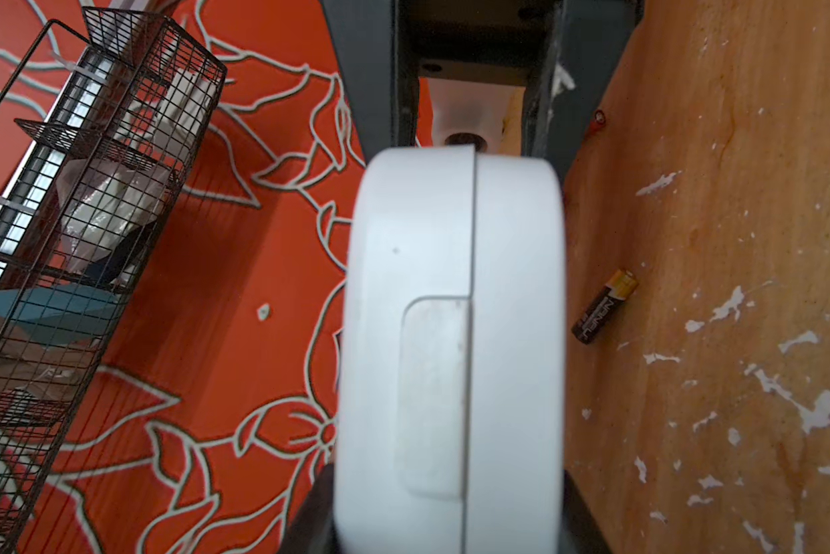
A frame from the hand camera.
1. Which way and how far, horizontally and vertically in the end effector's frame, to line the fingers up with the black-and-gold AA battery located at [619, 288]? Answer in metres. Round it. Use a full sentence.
It's 0.09 m to the right and 0.05 m down in the gripper's frame.
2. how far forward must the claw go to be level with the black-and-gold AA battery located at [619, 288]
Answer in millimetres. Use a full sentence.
Ignoring sideways offset, the black-and-gold AA battery located at [619, 288] is ahead of the fingertips along the approach axis by 158 mm.
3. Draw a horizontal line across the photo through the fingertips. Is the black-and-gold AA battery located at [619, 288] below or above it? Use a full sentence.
The black-and-gold AA battery located at [619, 288] appears above the fingertips in the photo.
